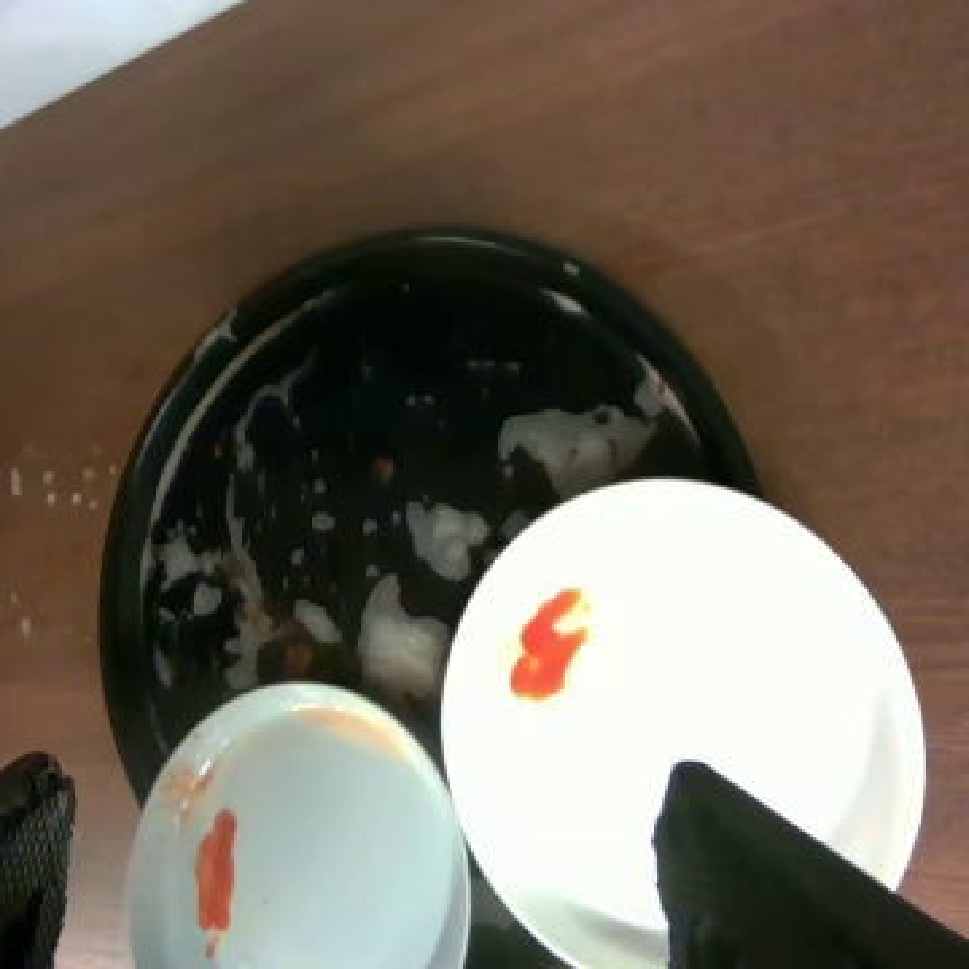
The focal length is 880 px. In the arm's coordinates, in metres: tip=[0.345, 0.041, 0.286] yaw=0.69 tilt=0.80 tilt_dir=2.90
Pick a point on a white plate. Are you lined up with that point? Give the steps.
White plate: at (738, 671)
Where the gripper would land if it went straight down: (751, 695)
Offset right in the image: about -0.004 m
Offset up in the image: about 0.009 m
Image right, in the arm's axes = (cos(yaw), sin(yaw)) = (cos(0.69), sin(0.69)) = (0.771, 0.637)
Image up, in the arm's axes = (-sin(yaw), cos(yaw)) = (-0.637, 0.771)
Move = offset right * image right + offset up * image up = -0.004 * (0.771, 0.637) + 0.009 * (-0.637, 0.771) = (-0.009, 0.004) m
New position = tip + move = (0.345, 0.041) + (-0.009, 0.004) = (0.336, 0.045) m
Distance to move = sqrt((-0.009)^2 + 0.004^2) = 0.010 m
Lined up (within 0.02 m)? 0.010 < 0.02, so yes
